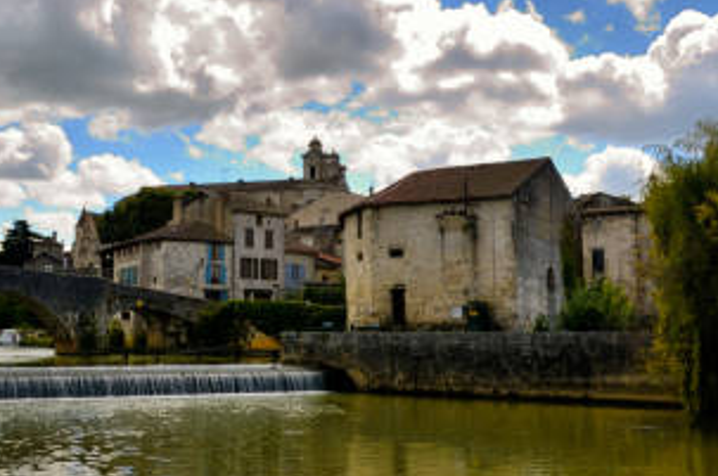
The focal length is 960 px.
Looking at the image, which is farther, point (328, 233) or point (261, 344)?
point (328, 233)

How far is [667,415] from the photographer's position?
2169 cm

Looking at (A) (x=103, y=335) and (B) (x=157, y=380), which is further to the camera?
(A) (x=103, y=335)

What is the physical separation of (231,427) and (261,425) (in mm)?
821

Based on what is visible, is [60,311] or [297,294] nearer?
[60,311]

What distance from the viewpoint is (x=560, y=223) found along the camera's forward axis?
4109 cm

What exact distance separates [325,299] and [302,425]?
33890 mm

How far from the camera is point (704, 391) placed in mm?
20287

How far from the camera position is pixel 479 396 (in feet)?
85.5

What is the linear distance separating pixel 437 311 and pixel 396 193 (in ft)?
16.9

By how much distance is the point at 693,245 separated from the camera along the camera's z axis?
19.7m

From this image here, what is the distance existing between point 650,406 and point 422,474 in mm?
12593

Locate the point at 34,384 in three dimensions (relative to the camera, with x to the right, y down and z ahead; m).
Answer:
(-7.97, 3.62, 22.98)

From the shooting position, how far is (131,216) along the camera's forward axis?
69847 mm

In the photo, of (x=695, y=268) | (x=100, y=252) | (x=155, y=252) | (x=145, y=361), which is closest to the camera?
(x=695, y=268)

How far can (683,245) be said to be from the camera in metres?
19.8

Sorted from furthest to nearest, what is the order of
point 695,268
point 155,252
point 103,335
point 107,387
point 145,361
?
point 155,252, point 103,335, point 145,361, point 107,387, point 695,268

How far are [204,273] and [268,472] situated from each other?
4239cm

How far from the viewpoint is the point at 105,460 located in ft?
41.3

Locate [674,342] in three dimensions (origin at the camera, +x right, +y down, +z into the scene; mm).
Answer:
(6300, 2105, 20319)

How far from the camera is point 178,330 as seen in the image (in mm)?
47225

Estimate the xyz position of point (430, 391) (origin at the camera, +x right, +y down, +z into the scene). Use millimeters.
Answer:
(1895, 4217, 26780)

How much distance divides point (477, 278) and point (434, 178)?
16.8 feet
